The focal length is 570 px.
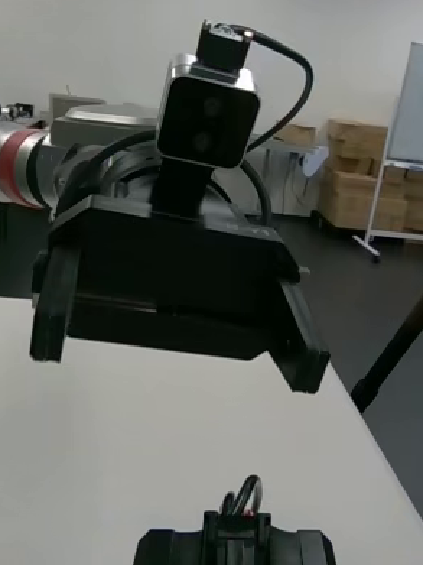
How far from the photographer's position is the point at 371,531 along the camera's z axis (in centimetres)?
64.8

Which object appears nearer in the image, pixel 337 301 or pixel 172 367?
pixel 172 367

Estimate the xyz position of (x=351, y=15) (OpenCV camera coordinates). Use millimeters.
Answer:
(1220, -2330, 4817)

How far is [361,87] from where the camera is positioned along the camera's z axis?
500.5cm

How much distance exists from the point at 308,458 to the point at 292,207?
4.830 m

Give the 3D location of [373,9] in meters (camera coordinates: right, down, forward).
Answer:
(1.414, -2.391, 4.825)

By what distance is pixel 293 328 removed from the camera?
234 millimetres

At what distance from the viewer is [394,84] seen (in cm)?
502.7

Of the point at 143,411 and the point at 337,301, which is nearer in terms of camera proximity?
the point at 143,411

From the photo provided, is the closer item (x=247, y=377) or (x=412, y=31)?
(x=247, y=377)

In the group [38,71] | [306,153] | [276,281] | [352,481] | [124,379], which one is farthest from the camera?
[306,153]

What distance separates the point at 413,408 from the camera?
2.420 m

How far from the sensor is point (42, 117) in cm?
472.1

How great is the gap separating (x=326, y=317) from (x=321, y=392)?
2337mm

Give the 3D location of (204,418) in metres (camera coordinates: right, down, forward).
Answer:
(-0.010, 0.196, 0.825)

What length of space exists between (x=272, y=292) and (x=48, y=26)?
16.302ft

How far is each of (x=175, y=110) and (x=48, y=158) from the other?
271 mm

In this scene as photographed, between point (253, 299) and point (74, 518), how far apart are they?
0.455 m

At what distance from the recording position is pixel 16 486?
0.652 meters

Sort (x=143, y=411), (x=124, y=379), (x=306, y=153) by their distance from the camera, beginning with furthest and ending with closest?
1. (x=306, y=153)
2. (x=124, y=379)
3. (x=143, y=411)

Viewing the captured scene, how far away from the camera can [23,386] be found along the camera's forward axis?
0.851 m

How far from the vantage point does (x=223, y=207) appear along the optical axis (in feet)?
0.975

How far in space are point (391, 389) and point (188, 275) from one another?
248.7 centimetres
